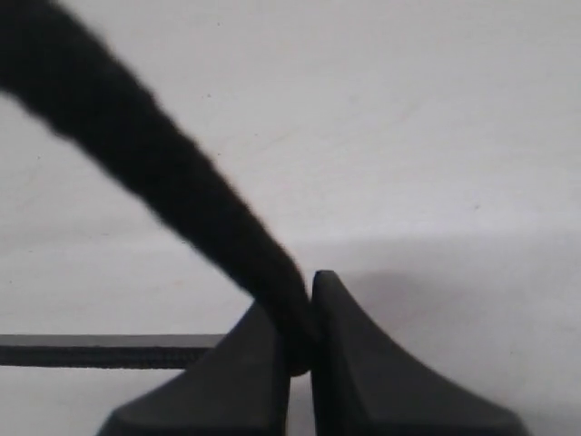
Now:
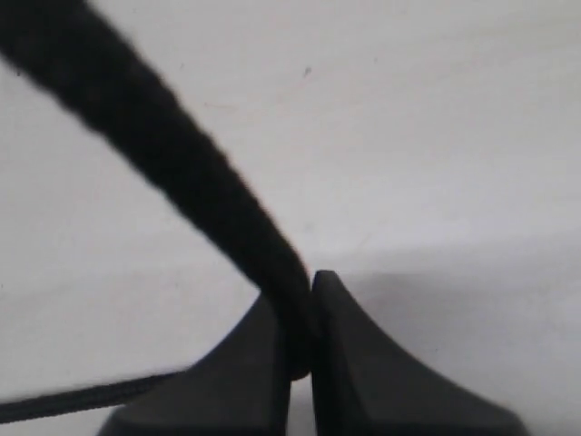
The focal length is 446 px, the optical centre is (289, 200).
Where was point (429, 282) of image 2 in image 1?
[447, 150]
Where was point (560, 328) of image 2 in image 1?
[569, 189]
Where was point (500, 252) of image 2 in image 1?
[516, 122]
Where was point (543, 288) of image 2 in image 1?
[555, 153]
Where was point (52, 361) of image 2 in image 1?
[72, 233]
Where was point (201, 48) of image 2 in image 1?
out of view
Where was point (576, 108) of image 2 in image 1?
out of view
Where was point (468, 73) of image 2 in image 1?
out of view
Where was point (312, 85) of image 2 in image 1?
out of view
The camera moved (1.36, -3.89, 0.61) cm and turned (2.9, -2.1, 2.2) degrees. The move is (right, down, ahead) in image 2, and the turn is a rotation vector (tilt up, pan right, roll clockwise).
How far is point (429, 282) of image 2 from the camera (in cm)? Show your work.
In image 1: (447, 150)
Lens distortion: small
Corrected for the turn = (447, 150) rotated by (-2.9, 2.1, -2.2) degrees = (463, 166)
Parallax in y = 166 - 282 = -116 px
Pixels from centre = 166 - 200 = -34 px
Depth = (focal length × move down - pixels from centre × move ahead) / parallax = (446 × (-3.89) - (-34) × 0.61) / (-116) = (-1734.94 - (-20.74)) / (-116) = -1714.2 / (-116) = 14.8 cm
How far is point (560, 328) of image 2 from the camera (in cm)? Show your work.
In image 1: (569, 189)
Lens distortion: small
Corrected for the turn = (569, 189) rotated by (-2.9, 2.1, -2.2) degrees = (592, 200)
Parallax in y = 200 - 328 = -128 px
Pixels from centre = 200 - 200 = 0 px
Depth = (focal length × move down - pixels from centre × move ahead) / parallax = (446 × (-3.89) - 0 × 0.61) / (-128) = (-1734.94 - 0) / (-128) = -1734.94 / (-128) = 13.6 cm
